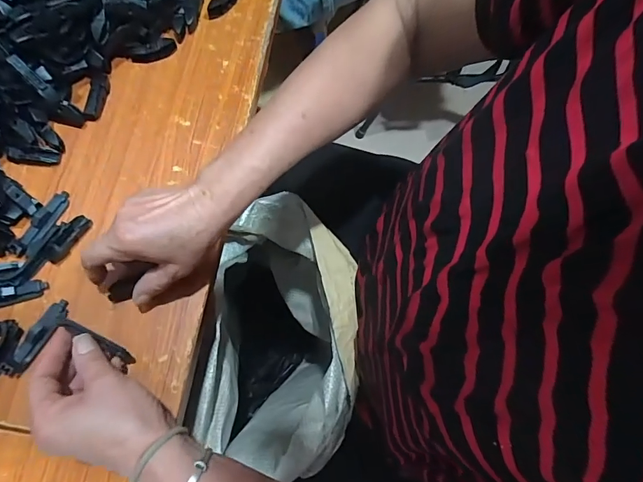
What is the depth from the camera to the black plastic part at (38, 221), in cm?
39.1
